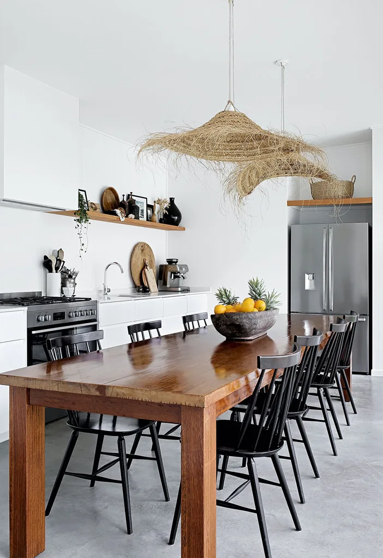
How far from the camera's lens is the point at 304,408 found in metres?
2.65

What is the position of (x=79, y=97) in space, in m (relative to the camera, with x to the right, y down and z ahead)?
(-1.00, -1.62, 4.38)

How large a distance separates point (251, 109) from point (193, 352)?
296cm

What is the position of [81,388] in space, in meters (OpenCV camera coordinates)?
(-0.42, 0.41, 1.85)

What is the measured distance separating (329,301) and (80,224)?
297 centimetres

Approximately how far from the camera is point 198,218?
263 inches

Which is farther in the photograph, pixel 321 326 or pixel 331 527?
pixel 321 326

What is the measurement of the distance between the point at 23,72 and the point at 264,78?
6.26 ft

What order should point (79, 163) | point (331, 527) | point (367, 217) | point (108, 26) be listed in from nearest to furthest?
point (331, 527) < point (108, 26) < point (79, 163) < point (367, 217)

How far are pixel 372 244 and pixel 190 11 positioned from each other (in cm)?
358

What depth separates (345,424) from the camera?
149 inches

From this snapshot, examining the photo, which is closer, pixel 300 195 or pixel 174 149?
pixel 174 149

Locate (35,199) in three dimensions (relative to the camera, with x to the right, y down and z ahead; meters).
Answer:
(-1.27, -0.65, 4.00)

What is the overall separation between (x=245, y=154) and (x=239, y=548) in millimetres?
2255

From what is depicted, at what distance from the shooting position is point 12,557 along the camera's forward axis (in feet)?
6.68

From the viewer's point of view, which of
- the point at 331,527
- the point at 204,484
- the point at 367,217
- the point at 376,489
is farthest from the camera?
the point at 367,217

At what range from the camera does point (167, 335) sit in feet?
11.1

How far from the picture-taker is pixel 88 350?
2779mm

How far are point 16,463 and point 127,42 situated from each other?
275 centimetres

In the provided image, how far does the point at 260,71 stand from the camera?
3805 millimetres

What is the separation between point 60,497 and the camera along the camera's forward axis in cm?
259

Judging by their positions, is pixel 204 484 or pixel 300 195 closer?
pixel 204 484

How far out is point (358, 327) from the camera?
561 cm
